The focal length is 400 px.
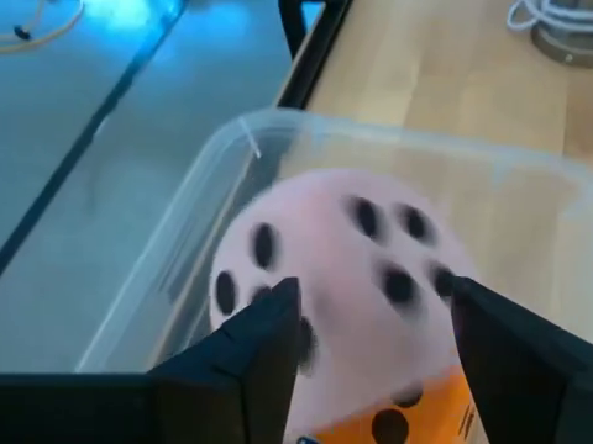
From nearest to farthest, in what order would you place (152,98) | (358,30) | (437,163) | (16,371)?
1. (437,163)
2. (358,30)
3. (16,371)
4. (152,98)

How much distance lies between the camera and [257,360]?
0.221 feet

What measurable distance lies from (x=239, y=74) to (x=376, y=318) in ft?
5.792

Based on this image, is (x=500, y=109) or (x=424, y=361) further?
(x=500, y=109)

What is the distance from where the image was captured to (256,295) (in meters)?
0.160

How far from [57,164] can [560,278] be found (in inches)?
72.85

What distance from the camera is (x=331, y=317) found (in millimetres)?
146

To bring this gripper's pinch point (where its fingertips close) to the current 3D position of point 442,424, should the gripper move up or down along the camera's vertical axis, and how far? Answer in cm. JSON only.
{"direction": "down", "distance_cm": 7.2}

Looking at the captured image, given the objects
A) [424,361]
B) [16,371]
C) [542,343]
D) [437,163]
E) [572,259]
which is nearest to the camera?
[542,343]

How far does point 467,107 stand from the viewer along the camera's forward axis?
14.46 inches

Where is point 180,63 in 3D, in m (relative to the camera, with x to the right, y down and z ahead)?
(-0.518, -0.719, 1.866)

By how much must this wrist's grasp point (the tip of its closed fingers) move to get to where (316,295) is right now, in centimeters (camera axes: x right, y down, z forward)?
(-1.3, 0.7, 4.1)

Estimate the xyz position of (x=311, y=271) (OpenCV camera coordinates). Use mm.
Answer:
(6, 19, 150)

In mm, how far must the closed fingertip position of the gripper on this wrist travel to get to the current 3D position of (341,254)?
43

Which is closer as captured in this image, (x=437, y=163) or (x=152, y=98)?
(x=437, y=163)

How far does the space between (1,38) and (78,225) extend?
4.582ft

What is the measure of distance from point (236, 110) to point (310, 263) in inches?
62.68

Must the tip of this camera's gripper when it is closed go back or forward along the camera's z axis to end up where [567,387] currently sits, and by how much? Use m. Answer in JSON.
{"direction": "back", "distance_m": 0.053}

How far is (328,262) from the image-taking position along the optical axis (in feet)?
0.491

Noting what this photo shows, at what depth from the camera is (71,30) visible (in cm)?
216.9

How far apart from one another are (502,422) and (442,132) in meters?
0.325

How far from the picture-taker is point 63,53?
6.797 feet

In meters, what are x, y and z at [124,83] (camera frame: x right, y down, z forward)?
(-0.771, -0.627, 1.879)

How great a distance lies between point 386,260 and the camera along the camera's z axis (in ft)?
0.499

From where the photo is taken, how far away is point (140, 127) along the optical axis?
5.623 ft

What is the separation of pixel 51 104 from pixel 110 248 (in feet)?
2.910

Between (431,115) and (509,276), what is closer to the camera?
(509,276)
